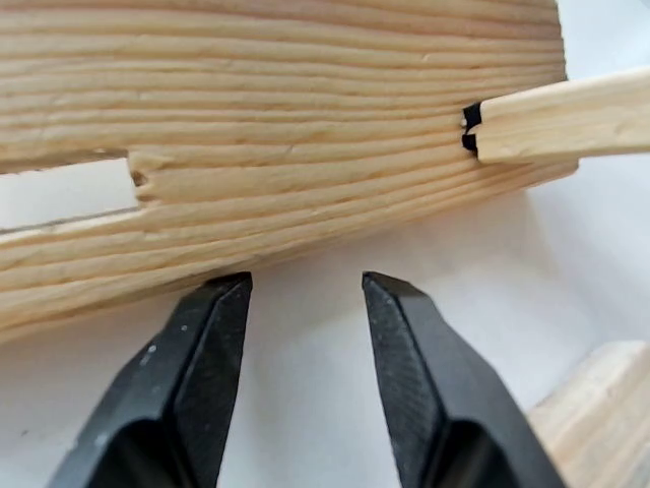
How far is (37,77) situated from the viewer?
2.44 inches

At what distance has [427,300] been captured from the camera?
2.94 inches

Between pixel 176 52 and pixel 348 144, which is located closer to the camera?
pixel 176 52

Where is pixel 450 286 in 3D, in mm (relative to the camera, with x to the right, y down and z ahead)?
(57, 10, 132)

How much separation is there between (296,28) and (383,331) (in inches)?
3.47

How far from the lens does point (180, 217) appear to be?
0.078 metres

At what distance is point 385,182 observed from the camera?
10.2 centimetres

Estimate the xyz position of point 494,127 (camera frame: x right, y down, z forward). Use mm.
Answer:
(66, -50, 115)

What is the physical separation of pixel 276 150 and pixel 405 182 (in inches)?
1.84

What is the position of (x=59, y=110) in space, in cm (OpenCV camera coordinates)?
(-5.4, -3.2, 6.4)

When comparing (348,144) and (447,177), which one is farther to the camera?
(447,177)

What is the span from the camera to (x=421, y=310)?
0.231 feet

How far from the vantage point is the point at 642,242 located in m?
0.182

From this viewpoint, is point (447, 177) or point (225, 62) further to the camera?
point (447, 177)

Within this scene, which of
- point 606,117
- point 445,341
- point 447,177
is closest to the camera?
point 445,341

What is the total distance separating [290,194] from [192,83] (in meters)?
0.036

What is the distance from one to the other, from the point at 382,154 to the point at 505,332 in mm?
92

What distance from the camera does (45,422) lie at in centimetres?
7.4

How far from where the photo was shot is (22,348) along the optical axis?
7.7 centimetres

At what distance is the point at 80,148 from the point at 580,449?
0.563 feet

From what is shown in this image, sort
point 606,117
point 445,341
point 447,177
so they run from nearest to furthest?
point 445,341
point 606,117
point 447,177

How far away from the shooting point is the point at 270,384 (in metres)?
0.094

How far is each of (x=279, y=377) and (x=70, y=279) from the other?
6.0 cm
